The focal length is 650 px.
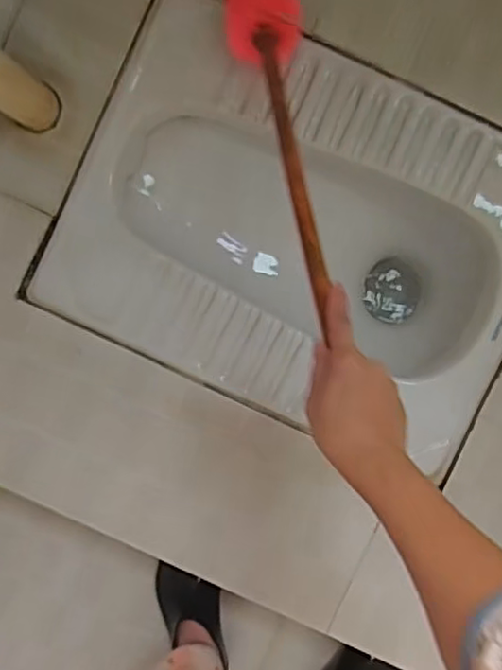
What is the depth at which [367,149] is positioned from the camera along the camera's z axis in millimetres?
724

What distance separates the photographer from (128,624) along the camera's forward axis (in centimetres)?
99.5

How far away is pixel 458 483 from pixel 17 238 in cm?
56.6

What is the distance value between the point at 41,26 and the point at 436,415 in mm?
614

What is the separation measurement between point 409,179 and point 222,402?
12.99 inches

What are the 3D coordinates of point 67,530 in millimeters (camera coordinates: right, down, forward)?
(-276, 295, 989)

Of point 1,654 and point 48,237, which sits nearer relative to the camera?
point 48,237

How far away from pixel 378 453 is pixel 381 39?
1.654 ft

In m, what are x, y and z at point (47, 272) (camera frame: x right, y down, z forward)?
(-0.227, -0.070, 0.739)

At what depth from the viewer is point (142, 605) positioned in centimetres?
99.0

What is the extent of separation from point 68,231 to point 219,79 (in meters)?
0.240

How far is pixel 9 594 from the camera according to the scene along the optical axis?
99.7 centimetres

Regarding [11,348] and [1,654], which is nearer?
[11,348]

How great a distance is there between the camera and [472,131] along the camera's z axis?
0.708m

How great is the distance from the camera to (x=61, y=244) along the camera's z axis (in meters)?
0.739

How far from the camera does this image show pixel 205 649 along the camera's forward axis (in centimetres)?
88.3

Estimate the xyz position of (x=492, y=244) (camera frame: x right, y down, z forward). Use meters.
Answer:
(0.279, -0.104, 0.735)

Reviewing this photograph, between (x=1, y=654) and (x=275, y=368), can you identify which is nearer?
(x=275, y=368)

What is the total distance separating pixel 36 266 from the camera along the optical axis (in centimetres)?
73.9

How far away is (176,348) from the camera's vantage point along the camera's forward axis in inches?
29.05

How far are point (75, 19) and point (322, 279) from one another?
0.434 meters
